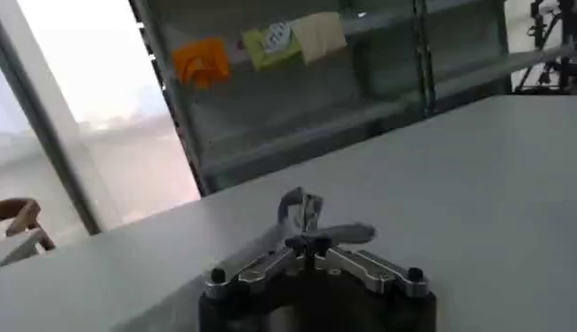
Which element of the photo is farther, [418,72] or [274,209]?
[418,72]

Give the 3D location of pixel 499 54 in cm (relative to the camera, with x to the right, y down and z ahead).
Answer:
(126.9, -69.8, 178.6)

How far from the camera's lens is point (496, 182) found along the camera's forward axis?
37.8 centimetres

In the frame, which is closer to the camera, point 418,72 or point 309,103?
point 418,72

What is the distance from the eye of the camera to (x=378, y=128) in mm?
1579

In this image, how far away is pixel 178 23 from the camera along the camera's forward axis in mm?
1326

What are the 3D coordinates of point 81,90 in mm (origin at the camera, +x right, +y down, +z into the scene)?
(-1023, -390, 1452)

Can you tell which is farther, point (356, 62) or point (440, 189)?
point (356, 62)

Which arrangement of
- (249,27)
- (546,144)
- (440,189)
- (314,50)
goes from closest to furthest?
(440,189)
(546,144)
(314,50)
(249,27)

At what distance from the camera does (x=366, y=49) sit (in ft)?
4.746

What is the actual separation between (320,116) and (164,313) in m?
1.197

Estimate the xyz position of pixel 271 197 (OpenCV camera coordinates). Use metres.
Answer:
(-0.031, 0.048, 0.521)

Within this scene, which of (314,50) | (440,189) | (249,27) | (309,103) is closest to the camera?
(440,189)

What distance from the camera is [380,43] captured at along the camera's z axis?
1339 mm

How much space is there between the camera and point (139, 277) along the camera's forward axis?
387 millimetres

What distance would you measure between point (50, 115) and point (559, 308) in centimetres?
189.2

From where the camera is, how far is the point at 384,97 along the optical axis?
1.436 metres

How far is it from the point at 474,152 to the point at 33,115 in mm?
1826

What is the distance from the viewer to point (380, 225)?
0.358 m

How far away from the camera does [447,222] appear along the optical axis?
329 millimetres

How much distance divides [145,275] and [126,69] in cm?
138.3

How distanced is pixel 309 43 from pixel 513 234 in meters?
0.987

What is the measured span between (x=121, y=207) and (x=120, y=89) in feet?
2.081
